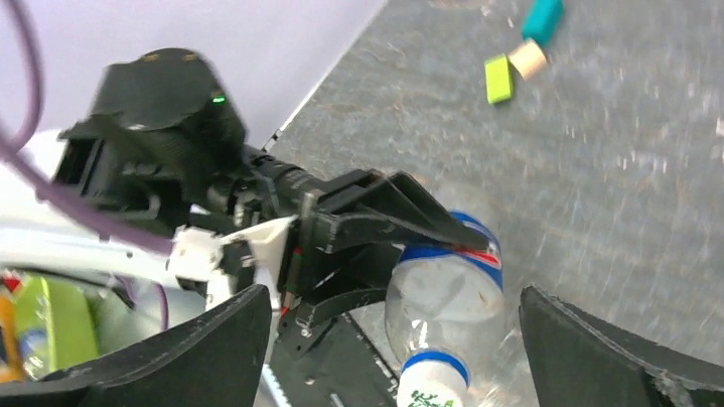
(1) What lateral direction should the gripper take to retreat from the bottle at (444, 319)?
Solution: Left.
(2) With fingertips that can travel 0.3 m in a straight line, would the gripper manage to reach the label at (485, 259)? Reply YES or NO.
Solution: YES.
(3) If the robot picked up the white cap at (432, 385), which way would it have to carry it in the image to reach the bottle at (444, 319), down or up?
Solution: Up.
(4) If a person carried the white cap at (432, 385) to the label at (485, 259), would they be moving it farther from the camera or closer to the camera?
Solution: Farther.
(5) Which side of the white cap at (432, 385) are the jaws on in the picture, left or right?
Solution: Left.
